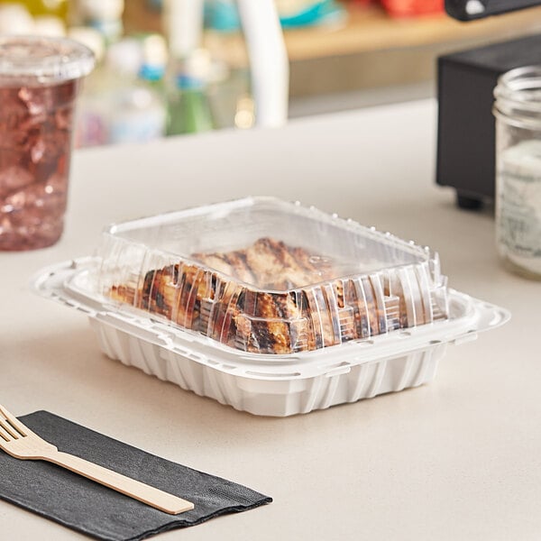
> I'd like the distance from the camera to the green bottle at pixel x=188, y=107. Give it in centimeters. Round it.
269
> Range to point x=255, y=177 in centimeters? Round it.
183
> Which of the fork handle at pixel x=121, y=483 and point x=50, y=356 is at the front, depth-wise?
fork handle at pixel x=121, y=483
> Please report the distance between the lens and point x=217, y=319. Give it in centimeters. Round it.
129
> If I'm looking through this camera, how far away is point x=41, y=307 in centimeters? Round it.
149
